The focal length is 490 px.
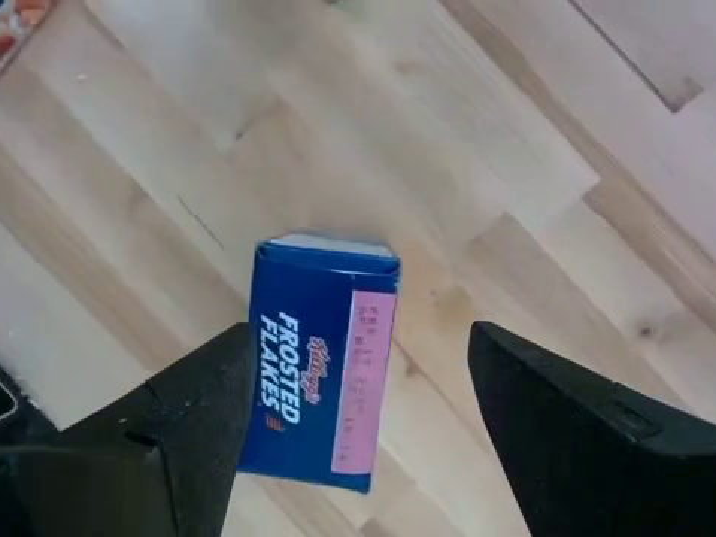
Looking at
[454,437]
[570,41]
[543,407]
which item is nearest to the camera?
[543,407]

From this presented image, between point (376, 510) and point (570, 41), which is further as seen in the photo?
point (376, 510)

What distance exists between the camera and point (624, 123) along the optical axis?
0.243m

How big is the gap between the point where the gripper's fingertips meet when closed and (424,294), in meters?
0.152

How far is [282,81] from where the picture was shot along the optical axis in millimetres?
250

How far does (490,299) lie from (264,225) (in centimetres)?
12.4

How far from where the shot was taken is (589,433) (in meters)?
0.070

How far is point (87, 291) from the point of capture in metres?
0.269

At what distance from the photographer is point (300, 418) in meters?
0.142

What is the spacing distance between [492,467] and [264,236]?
175mm

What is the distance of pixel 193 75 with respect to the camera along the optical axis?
9.92 inches

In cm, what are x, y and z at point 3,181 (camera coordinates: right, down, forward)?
(-20.3, -5.0, 26.4)

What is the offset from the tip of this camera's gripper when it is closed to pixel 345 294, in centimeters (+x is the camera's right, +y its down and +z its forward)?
(-0.7, -1.0, 2.7)

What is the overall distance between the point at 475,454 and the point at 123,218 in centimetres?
23.2

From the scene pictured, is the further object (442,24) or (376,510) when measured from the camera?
(376,510)

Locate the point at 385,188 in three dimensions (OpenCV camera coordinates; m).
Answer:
(0.014, -0.041, 0.253)

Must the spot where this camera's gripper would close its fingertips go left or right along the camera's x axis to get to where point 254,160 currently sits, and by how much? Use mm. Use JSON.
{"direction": "left", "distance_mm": 59}

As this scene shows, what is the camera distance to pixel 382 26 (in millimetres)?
244

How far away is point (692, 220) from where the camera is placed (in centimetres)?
24.7

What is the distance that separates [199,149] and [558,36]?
0.623ft

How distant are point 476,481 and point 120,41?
30.6cm

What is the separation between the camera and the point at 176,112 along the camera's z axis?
0.836ft

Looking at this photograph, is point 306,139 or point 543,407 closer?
point 543,407

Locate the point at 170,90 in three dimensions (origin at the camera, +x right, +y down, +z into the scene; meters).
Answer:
(-0.100, -0.096, 0.253)

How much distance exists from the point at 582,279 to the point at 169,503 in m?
0.239

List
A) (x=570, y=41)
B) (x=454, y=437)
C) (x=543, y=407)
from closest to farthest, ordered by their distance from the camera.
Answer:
(x=543, y=407)
(x=570, y=41)
(x=454, y=437)

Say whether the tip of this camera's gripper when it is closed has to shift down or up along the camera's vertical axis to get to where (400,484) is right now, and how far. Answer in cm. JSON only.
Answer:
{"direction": "down", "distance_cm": 10.1}
